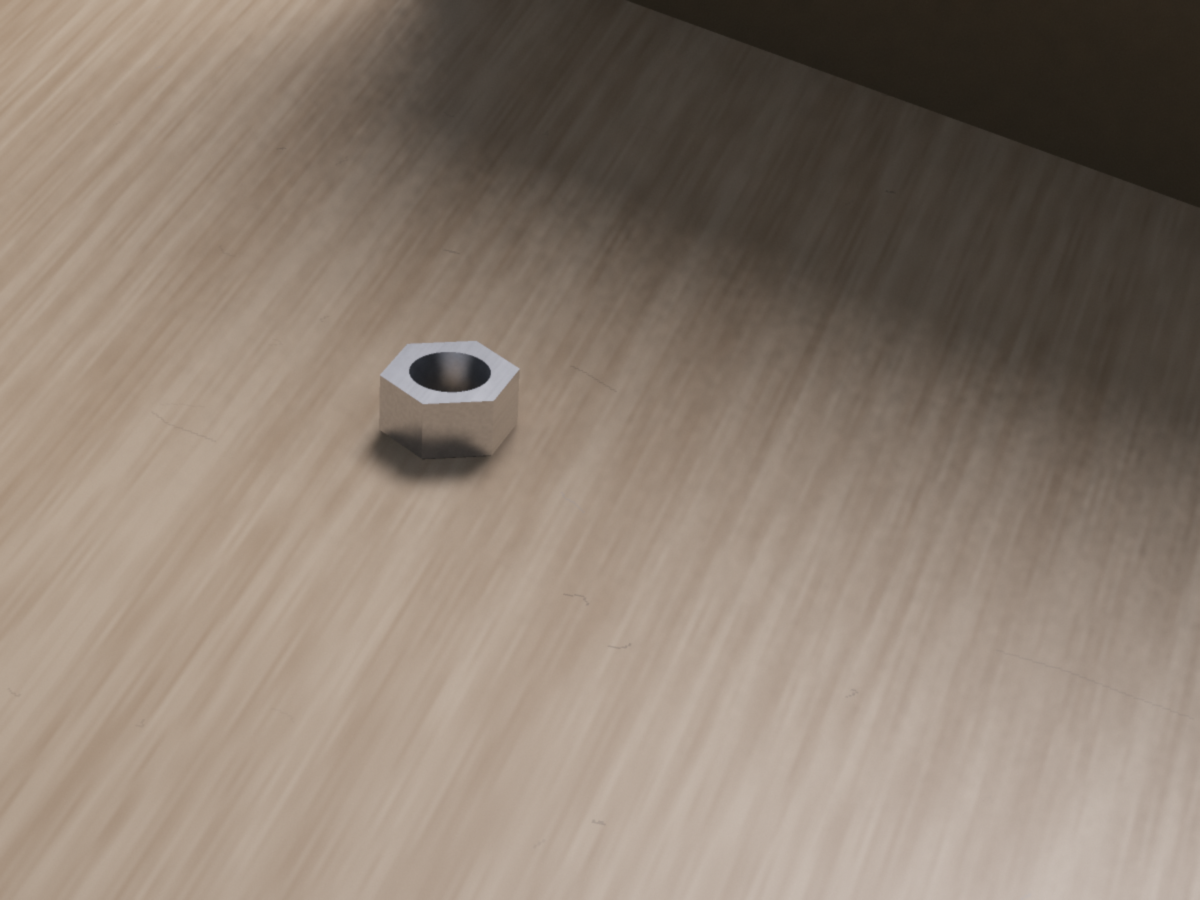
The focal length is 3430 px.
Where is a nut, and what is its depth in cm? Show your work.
Pixel: (449, 399)
Endpoints: (380, 400), (517, 400)
Size in pixels = 517 - 380 = 137 px
Actual size ≈ 2.2 cm
Distance from the camera = focal length · actual size / size in pixels = 3430 · 2.2 / 137 = 55.1 cm
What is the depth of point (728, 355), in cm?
57.1
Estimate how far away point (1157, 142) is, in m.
0.63
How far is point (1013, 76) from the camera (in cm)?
64.2
